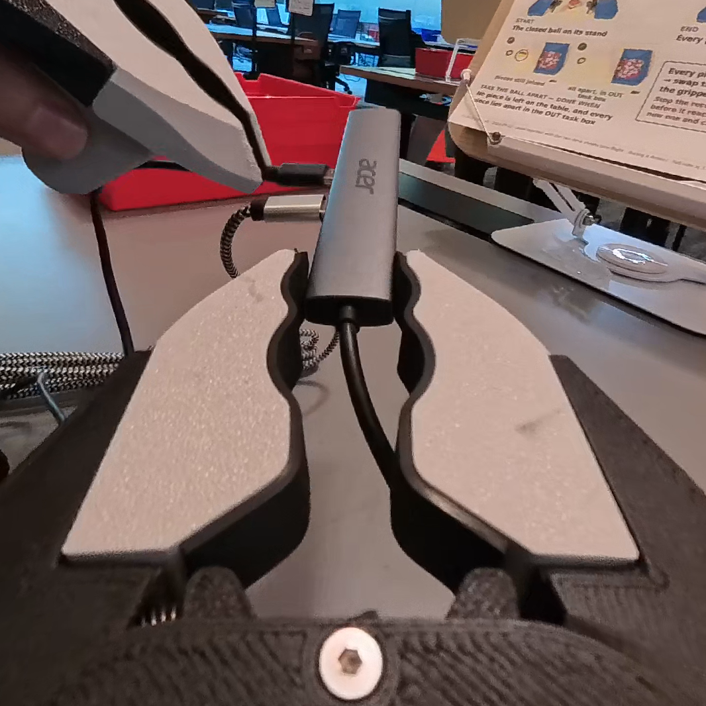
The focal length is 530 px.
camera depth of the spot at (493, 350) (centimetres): 9.5
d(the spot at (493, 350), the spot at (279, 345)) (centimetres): 3.8
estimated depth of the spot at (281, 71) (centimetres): 346.9
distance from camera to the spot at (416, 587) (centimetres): 20.1
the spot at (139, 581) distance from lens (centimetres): 6.4
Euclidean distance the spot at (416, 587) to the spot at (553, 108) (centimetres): 36.4
